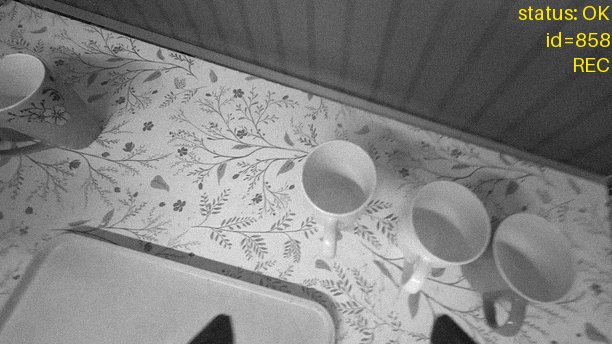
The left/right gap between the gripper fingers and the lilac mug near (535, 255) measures 9 in to the right.
